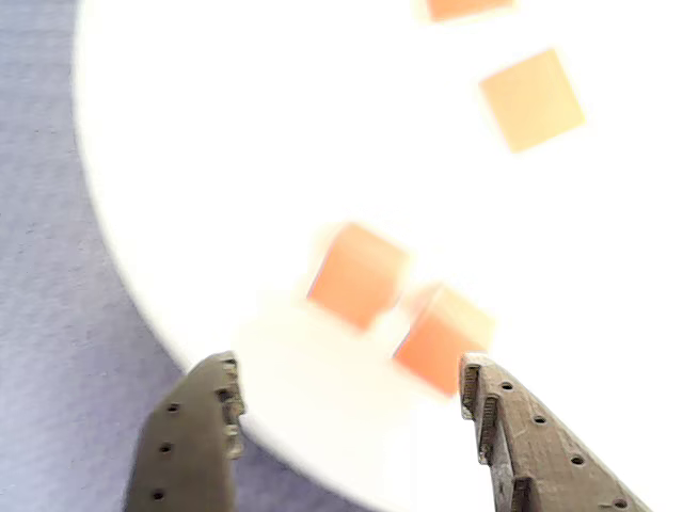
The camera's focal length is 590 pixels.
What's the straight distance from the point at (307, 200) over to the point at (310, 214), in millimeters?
Roughly 5 mm
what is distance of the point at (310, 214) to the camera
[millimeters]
Roughly 174 mm
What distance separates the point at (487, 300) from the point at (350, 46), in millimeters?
Roughly 83 mm
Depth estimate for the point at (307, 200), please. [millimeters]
Roughly 173 mm
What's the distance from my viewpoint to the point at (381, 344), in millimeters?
Roughly 180 mm
